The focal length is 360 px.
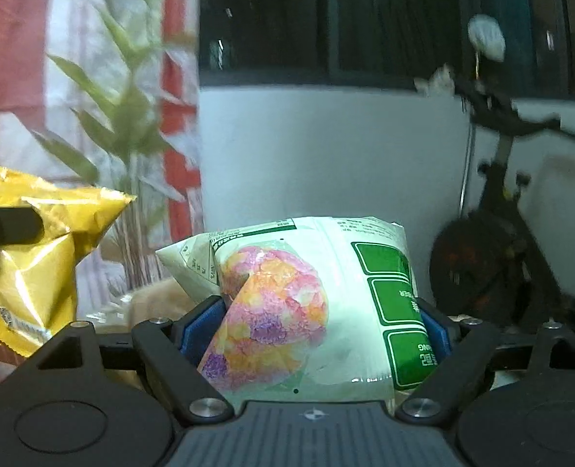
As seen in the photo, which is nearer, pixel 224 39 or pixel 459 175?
pixel 224 39

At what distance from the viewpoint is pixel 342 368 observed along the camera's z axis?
97 millimetres

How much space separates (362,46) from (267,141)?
0.601 metres

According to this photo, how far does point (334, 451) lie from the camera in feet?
0.154

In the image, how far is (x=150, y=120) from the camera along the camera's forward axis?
2.269ft

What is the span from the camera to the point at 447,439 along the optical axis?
47 millimetres

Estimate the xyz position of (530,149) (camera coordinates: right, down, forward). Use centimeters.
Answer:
(92.1, -31.0, 113.3)

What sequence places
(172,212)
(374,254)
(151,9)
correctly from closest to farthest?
1. (374,254)
2. (151,9)
3. (172,212)

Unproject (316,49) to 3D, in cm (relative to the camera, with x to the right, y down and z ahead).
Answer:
(10.2, -69.6, 125.9)

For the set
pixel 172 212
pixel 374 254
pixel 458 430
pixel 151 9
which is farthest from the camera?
pixel 172 212

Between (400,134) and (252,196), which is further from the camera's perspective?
(400,134)

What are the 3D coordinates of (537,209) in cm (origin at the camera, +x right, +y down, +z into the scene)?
(94.6, -8.0, 115.0)

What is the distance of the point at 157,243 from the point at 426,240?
3.629 feet

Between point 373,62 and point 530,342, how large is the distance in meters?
1.480

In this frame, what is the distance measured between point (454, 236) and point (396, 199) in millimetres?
268

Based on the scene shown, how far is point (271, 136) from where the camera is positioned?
1.148 metres

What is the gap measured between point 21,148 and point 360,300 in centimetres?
60.4

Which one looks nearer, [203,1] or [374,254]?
[374,254]

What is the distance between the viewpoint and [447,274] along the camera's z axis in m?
1.307

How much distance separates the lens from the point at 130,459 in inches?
1.68

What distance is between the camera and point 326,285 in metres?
0.110

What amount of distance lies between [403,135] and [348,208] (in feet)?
1.192

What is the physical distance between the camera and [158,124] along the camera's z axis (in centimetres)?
71.2
